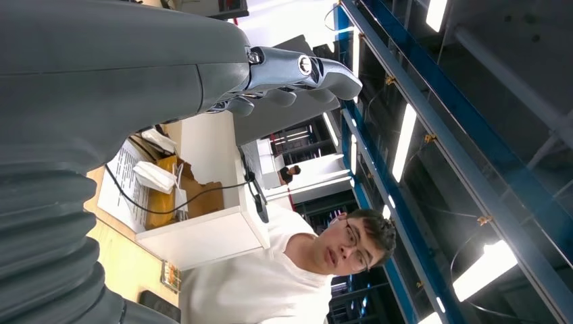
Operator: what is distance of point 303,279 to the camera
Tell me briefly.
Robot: Depth: 86.2 cm.
